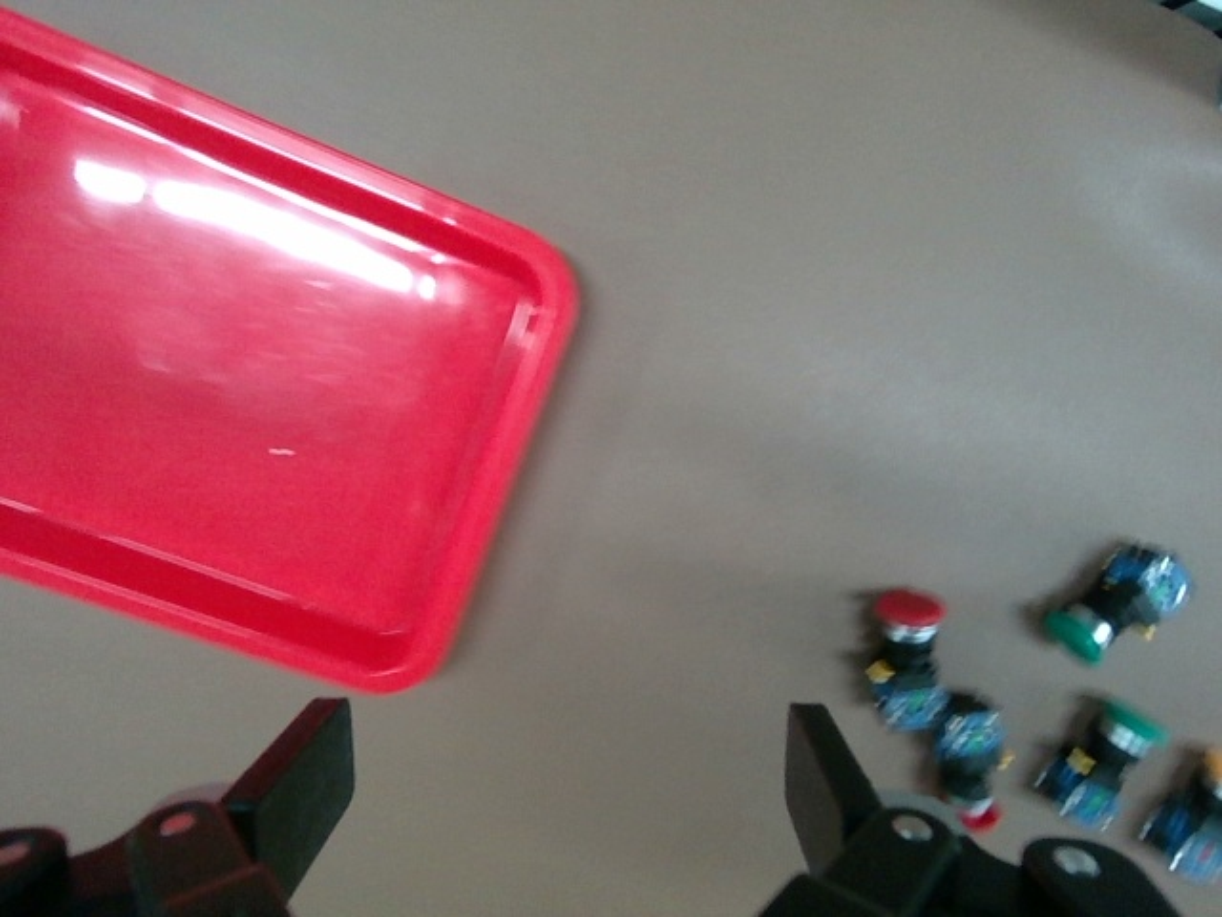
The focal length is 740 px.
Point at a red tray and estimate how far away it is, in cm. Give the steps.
Location: (277, 354)
Endpoints: (116, 608), (298, 136)
Size in pixels = √((298 − 116)² + (608 − 136)²) = 506 px
Real size ≈ 26.0 cm
Depth = focal length × real size / size in pixels = 740 × 26.0 / 506 = 38.0 cm
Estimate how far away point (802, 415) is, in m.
0.428
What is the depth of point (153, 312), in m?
0.385
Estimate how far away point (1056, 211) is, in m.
0.418
